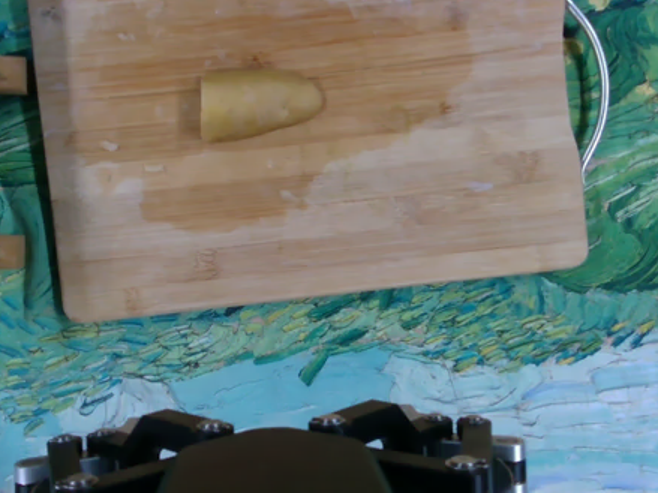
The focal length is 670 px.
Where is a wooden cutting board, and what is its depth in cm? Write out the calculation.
Location: (415, 191)
Edge pixels: (45, 139), (564, 86)
Size in pixels = sqrt((564 - 45)**2 + (139 - 86)**2) = 522 px
Actual size ~ 32.8 cm
Distance from the camera = focal length * actual size / size in pixels = 670 * 32.8 / 522 = 42.1 cm
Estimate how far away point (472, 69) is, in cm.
42.7
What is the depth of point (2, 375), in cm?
44.1
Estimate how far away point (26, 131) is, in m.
0.437
